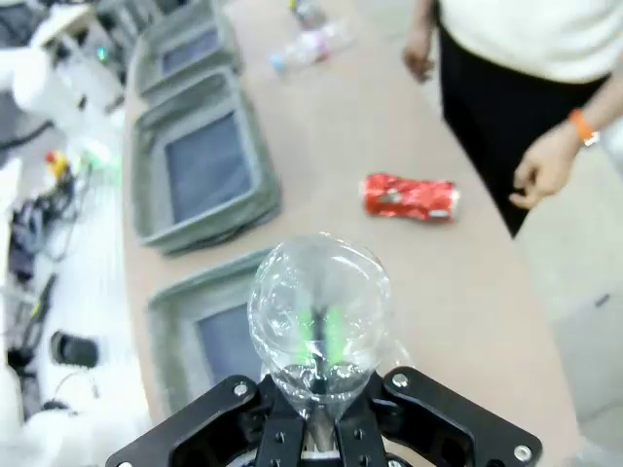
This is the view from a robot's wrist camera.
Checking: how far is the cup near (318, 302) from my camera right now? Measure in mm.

The depth is 103 mm.

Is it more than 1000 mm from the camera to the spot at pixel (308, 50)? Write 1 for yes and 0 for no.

0

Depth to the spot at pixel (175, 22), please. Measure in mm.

About 752 mm.

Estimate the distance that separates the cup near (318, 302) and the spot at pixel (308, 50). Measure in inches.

Best guess: 24.7 in.

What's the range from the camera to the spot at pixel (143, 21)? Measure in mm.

1928 mm.

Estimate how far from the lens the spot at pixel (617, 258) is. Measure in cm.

The spot at pixel (617, 258) sits about 115.0 cm away.

